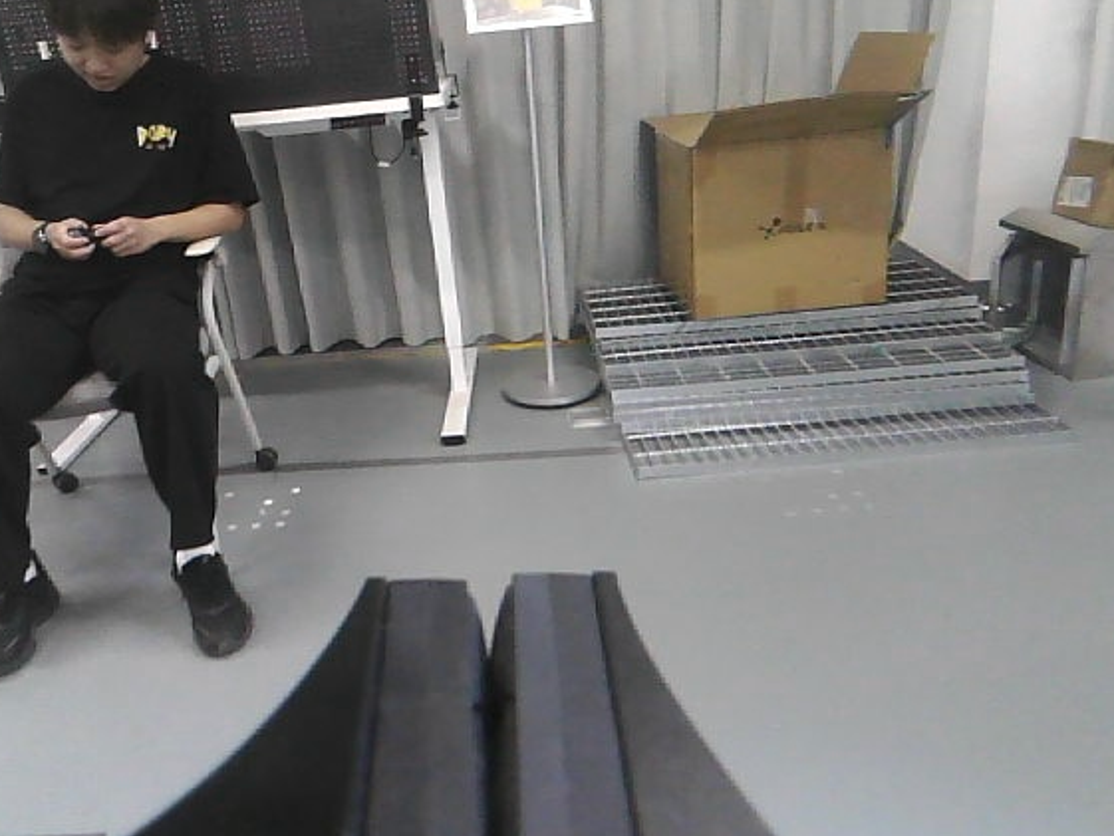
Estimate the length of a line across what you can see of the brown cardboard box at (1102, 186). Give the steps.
Physical size ≈ 20.1 cm
Opposite edges: (1096, 226), (1109, 143)
Size in pixels = √((1109 − 1096)² + (226 − 143)²) = 84 px
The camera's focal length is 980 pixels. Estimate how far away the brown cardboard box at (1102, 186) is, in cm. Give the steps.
Depth = focal length × physical size / size in pixels = 980 × 20.1 / 84 = 234.5 cm
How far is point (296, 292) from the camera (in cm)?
313.8
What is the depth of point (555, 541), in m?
1.998
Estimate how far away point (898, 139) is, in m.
2.920
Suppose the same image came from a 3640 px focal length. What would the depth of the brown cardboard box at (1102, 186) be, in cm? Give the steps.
Depth = focal length × physical size / size in pixels = 3640 × 20.1 / 84 = 871.0 cm
